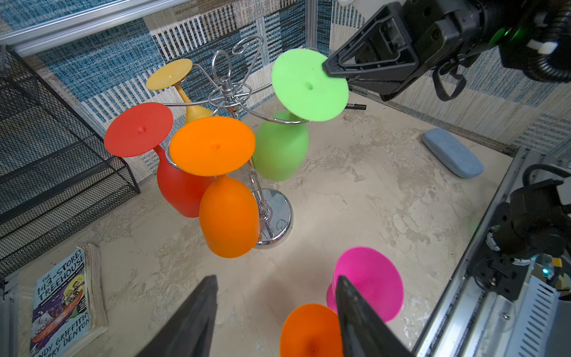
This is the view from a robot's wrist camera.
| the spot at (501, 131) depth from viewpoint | 55 cm |
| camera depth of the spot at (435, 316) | 36 cm |
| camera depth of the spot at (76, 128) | 44 cm |
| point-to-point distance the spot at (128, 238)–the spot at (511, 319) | 80 cm |
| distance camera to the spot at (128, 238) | 51 cm |
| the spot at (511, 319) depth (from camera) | 34 cm |
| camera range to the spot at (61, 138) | 43 cm |
